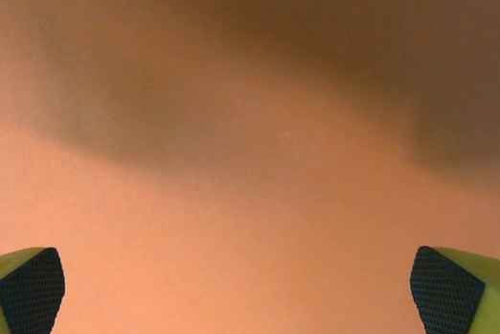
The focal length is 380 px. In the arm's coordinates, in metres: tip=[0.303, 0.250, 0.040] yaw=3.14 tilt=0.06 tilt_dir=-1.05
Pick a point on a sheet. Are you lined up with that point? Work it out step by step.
Sheet: at (230, 132)
Spot straight below the gripper: (239, 194)
Offset right in the picture: about -0.003 m
Offset up in the picture: about 0.022 m
Picture right, in the arm's axes = (cos(yaw), sin(yaw)) = (cos(3.14), sin(3.14)) = (-1.000, 0.002)
Picture up, in the arm's axes = (-sin(yaw), cos(yaw)) = (-0.002, -1.000)
Move = offset right * picture right + offset up * picture up = -0.003 * (-1.000, 0.002) + 0.022 * (-0.002, -1.000) = (0.003, -0.022) m
New position = tip + move = (0.303, 0.250) + (0.003, -0.022) = (0.306, 0.228) m
Length of the move = sqrt(0.003^2 + (-0.022)^2) = 0.022 m
Lined up (within 0.02 m)? 0.022 >= 0.02, so no
